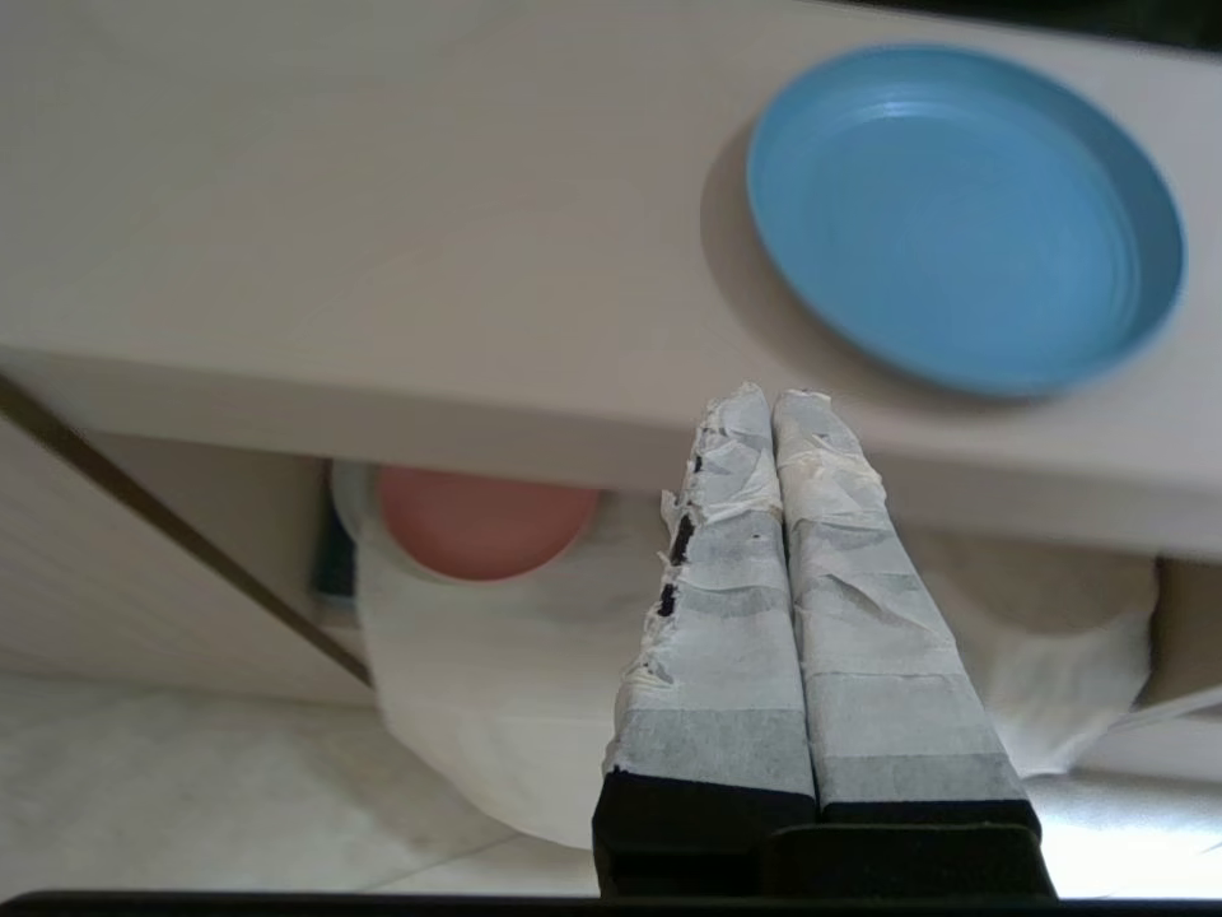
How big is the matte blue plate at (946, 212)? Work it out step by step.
True size ≈ 20.1 cm
Endpoints: (753, 140), (1175, 299)
Size in the image = √((1175 − 753)² + (299 − 140)²) = 451 px
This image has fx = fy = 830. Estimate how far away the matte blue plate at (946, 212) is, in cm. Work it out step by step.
Depth = focal length × true size / size in the image = 830 × 20.1 / 451 = 37.0 cm
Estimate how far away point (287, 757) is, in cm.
108.9
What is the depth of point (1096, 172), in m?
0.410
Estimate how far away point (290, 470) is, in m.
0.668
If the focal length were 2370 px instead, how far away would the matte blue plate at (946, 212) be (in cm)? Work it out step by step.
Depth = focal length × true size / size in the image = 2370 × 20.1 / 451 = 105.6 cm
